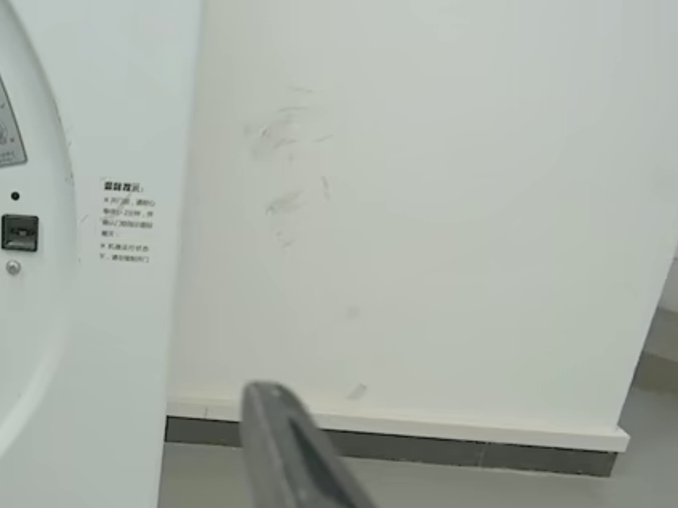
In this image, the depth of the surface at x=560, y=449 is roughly 125.4 cm.
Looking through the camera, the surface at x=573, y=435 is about 125.3 cm away.
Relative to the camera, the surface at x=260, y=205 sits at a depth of 108.1 cm.
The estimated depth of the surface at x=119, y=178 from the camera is 44.1 cm.
